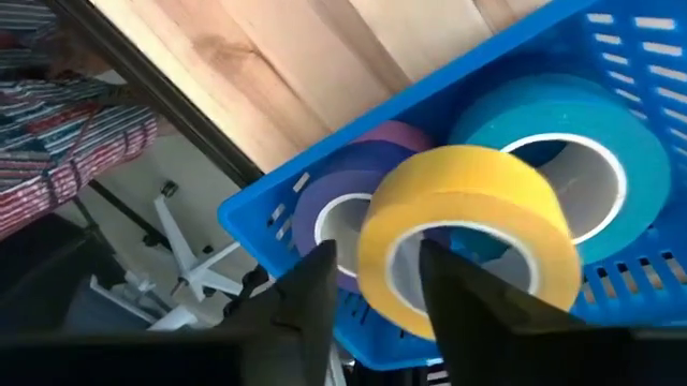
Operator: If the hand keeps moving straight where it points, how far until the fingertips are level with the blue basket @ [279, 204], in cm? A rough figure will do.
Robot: Around 6 cm
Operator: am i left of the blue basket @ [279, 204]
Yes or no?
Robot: No
